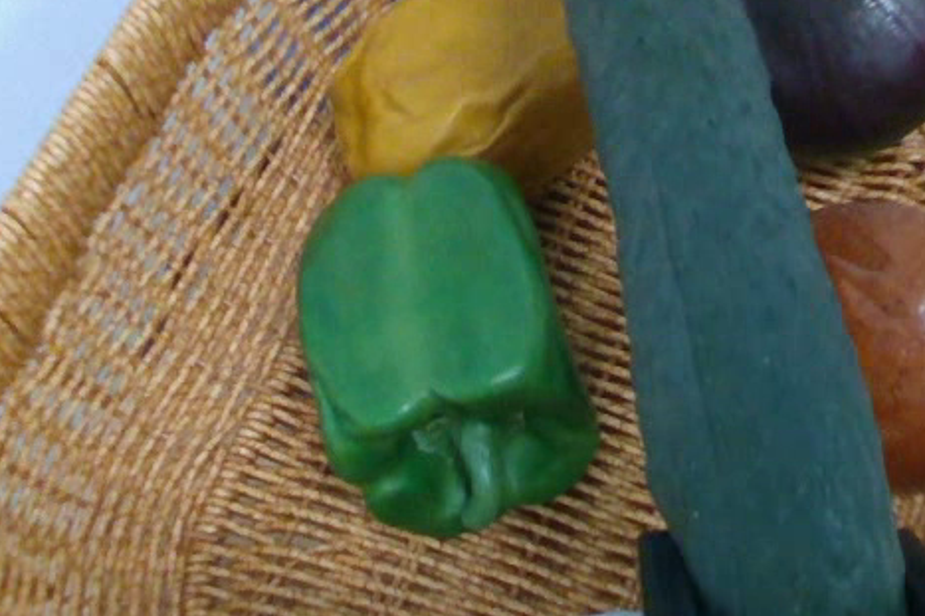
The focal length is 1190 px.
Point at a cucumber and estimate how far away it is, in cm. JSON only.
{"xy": [737, 365], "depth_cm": 16.8}
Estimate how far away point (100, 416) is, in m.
0.317
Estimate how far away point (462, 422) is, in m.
0.279
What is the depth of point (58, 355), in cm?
30.3
